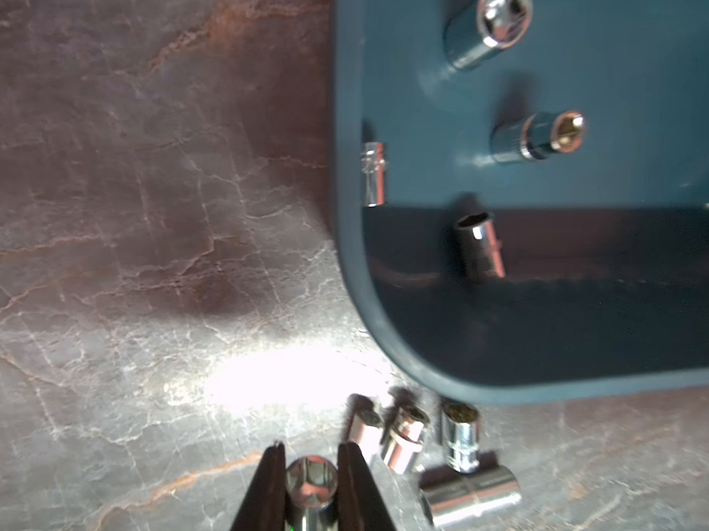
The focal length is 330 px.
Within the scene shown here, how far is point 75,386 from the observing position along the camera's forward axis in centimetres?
12.0

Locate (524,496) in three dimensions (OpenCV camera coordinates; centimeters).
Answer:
(9.5, 12.4, 20.1)

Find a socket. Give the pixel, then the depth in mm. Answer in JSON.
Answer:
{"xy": [311, 512], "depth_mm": 79}

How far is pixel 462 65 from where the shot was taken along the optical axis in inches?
5.33

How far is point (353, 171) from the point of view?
0.070 metres

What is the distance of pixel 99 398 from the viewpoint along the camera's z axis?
0.404ft

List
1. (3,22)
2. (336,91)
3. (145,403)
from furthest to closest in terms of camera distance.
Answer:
(145,403) → (3,22) → (336,91)

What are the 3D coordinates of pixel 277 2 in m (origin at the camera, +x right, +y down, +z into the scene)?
(-0.028, -0.088, 0.117)

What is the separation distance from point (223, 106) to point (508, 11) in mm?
102

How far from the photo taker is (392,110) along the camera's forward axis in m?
0.133

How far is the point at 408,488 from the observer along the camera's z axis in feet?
0.580

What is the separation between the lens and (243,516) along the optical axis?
65 mm

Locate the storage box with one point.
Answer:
(411, 320)

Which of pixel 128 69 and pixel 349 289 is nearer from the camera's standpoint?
pixel 349 289

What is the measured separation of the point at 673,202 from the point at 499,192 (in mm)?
94

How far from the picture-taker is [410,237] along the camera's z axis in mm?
145

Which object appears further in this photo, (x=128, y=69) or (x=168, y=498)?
(x=168, y=498)

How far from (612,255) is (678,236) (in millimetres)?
37

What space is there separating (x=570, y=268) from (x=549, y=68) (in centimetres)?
8.3
